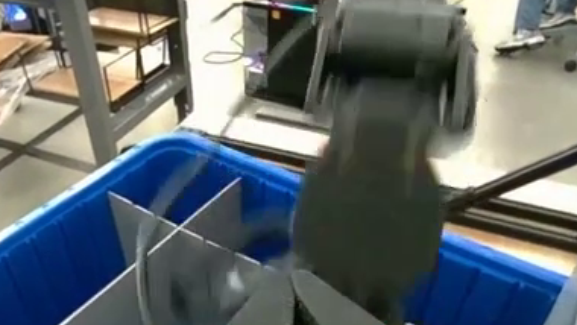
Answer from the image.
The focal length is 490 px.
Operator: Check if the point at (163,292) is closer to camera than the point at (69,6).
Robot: Yep
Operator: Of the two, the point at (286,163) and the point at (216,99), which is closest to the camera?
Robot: The point at (286,163), I think.
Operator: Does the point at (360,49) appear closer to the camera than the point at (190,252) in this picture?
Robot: Yep
